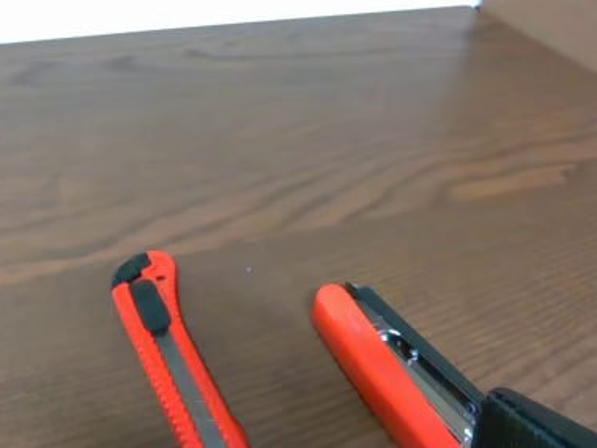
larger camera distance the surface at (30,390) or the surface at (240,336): The surface at (240,336).
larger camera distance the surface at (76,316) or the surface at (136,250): The surface at (136,250).
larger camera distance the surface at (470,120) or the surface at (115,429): The surface at (470,120).
